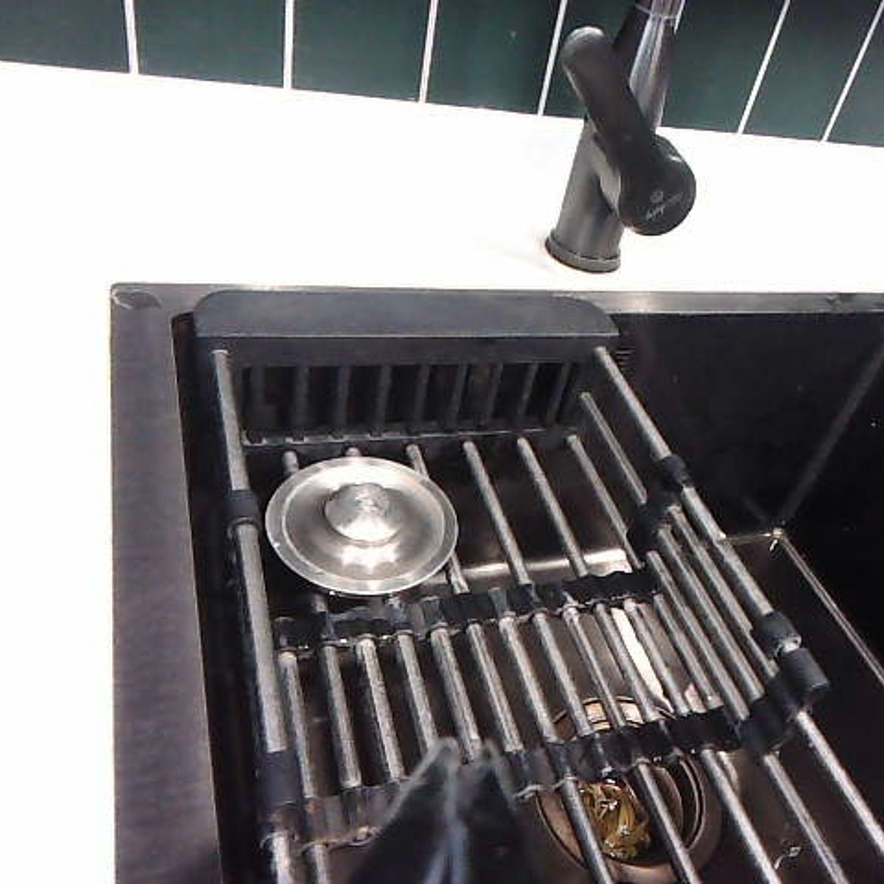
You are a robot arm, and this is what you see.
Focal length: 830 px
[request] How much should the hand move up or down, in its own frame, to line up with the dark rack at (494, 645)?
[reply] For the arm to point straight at the dark rack at (494, 645), its up/down shift in the end effector's frame is 18.1 centimeters down.
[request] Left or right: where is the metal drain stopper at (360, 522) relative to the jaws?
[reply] Left, judging by the image.
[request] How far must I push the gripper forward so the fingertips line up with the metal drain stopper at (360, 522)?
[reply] The metal drain stopper at (360, 522): 24.8 centimeters.
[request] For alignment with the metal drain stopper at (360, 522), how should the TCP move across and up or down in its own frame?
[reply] You'd move 7.8 centimeters to the left and 13.4 centimeters down.
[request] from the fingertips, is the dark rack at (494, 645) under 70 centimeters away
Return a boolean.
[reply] True
